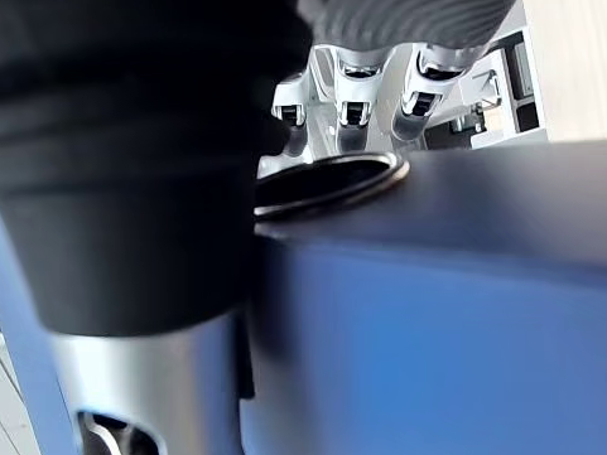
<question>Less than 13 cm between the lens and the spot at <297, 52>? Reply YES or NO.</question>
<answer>YES.</answer>
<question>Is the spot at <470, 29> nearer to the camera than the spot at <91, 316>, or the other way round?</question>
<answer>The spot at <91, 316>.</answer>
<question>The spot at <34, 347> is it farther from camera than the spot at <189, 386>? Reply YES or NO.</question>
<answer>YES.</answer>
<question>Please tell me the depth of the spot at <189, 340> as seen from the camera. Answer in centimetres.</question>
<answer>6.1 cm.</answer>
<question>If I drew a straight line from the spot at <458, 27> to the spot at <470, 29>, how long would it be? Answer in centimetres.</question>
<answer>0.3 cm.</answer>
